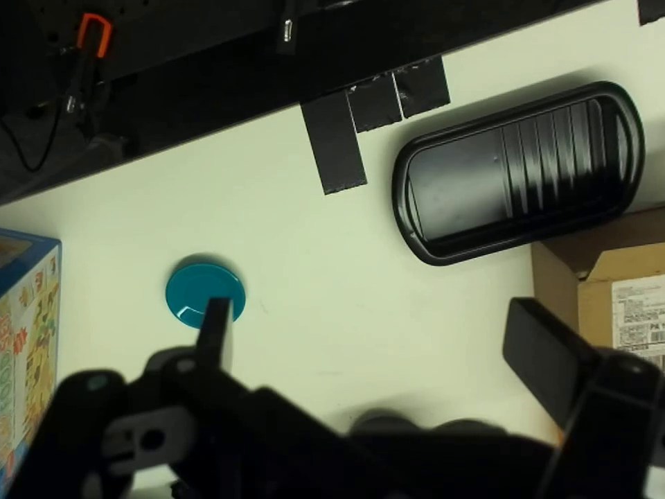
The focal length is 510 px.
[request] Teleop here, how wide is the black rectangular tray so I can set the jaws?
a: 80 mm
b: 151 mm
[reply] b
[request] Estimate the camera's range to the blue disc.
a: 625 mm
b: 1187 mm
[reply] a
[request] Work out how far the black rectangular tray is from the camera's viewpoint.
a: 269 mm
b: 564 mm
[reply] b
